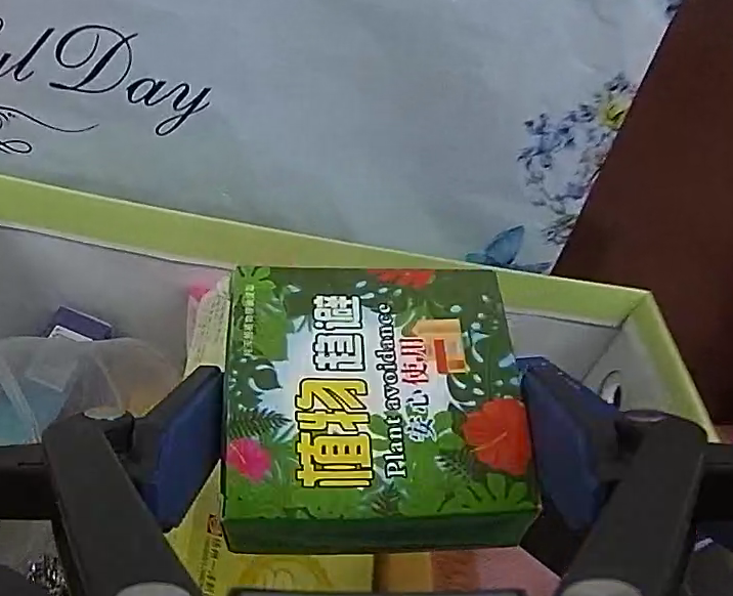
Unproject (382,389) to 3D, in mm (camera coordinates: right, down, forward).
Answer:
(3, 17, 142)

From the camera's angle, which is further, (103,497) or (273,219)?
(273,219)

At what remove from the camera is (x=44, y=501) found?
0.306 feet

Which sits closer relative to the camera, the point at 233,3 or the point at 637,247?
the point at 233,3

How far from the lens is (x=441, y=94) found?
0.259 meters

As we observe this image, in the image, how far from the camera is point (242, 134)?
0.261m

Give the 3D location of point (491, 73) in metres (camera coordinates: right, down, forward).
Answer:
(0.044, -0.078, 0.256)

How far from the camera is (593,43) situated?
254mm

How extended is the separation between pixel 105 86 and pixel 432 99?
114mm

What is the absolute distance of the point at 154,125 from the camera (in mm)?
253

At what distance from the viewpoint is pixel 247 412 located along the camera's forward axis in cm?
13.9

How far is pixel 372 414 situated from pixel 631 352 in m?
0.204

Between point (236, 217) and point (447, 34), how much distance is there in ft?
0.337

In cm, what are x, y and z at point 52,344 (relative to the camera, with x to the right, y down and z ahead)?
(-11.1, 1.9, 25.5)

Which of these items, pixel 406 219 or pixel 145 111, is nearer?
pixel 145 111

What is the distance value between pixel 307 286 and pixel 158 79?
12.7 centimetres

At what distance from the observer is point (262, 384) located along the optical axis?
0.464 ft

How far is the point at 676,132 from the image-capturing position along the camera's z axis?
28.5 cm

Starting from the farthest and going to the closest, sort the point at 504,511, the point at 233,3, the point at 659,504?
1. the point at 233,3
2. the point at 504,511
3. the point at 659,504

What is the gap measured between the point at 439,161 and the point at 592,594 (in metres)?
0.227

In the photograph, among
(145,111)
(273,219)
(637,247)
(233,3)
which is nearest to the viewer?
(233,3)

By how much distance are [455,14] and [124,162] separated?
0.128 m

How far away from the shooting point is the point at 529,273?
0.319 meters
